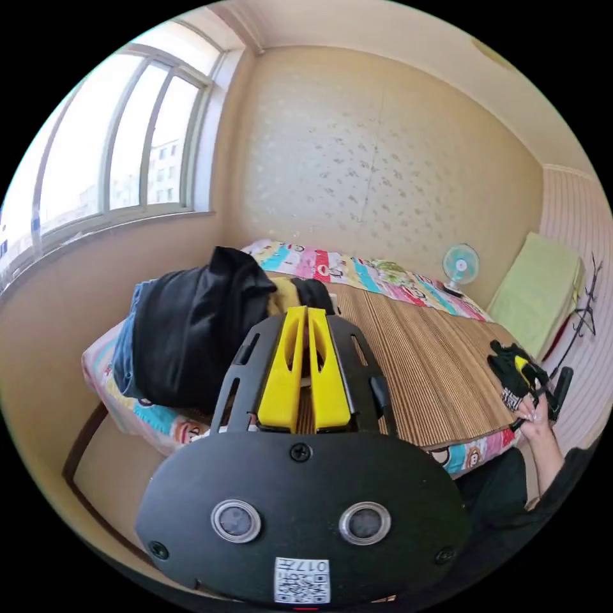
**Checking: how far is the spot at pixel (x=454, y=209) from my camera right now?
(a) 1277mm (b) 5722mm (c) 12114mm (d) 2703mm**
a

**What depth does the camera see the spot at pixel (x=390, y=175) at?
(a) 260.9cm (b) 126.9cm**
b

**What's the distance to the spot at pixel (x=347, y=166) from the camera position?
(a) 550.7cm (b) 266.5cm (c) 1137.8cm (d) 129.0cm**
d

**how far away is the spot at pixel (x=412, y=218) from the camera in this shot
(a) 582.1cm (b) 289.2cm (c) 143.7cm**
c

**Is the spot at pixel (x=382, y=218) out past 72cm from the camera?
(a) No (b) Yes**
b

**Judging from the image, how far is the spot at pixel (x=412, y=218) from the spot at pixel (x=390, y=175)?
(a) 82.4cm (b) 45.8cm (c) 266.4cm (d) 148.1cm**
b

